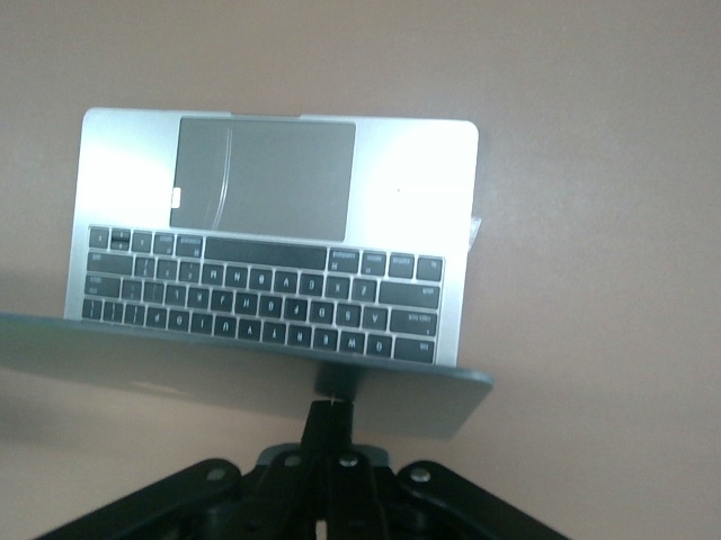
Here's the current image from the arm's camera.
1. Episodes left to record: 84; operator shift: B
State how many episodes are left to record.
84 episodes
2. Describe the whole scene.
A silver laptop with dark keys is open on a plain tan surface, appearing upside down in the view. Its screen edge points toward the camera, and a black gripper reaches in from the bottom of the picture.
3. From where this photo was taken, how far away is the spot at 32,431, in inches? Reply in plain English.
Roughly 13.6in.
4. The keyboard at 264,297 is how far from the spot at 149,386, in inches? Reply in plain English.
That's roughly 4.5in.
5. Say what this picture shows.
The picture shows an open laptop on a plain tan surface, with a black gripper at the bottom edge.
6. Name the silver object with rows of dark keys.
It is a laptop.
